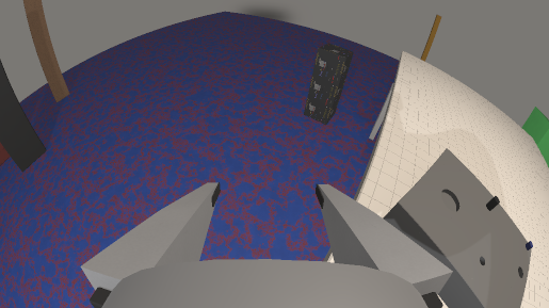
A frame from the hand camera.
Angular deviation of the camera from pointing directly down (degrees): 44
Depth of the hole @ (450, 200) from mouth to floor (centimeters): 0.6
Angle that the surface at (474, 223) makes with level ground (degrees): 0
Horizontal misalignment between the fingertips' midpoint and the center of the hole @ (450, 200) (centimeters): 19.4
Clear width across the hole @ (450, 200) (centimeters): 2.8
